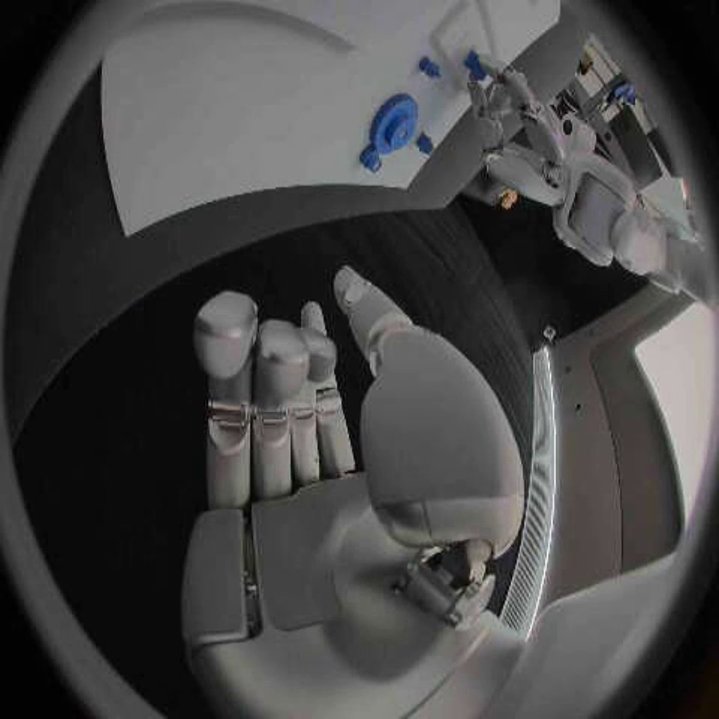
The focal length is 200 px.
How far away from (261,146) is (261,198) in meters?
0.055

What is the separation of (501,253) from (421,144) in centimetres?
246.2

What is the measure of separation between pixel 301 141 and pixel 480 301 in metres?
1.816

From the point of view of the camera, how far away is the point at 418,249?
1289 millimetres

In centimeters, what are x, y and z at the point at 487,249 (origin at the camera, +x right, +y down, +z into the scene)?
(158.2, -103.2, 194.5)

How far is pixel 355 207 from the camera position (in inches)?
11.42

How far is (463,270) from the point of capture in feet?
4.969

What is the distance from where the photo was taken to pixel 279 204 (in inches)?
7.25

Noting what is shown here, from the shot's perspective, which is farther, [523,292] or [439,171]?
[523,292]

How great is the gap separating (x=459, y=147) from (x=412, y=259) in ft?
3.182

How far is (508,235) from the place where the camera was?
179.7 centimetres

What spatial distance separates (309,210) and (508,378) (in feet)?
6.455

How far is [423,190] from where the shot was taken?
385mm

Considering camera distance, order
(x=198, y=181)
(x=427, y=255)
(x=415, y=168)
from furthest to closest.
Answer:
(x=427, y=255) → (x=415, y=168) → (x=198, y=181)

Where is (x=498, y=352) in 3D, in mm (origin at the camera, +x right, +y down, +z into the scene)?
(1259, -40, 1496)

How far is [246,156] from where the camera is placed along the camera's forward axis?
0.109m

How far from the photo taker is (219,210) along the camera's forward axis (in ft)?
0.447

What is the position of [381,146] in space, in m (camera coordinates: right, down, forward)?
(0.030, -0.185, 0.172)

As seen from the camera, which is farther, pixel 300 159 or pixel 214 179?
pixel 300 159

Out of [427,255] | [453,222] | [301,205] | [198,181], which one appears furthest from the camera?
[453,222]

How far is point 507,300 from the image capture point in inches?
73.79

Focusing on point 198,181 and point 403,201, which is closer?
point 198,181

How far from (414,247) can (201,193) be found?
1374 mm
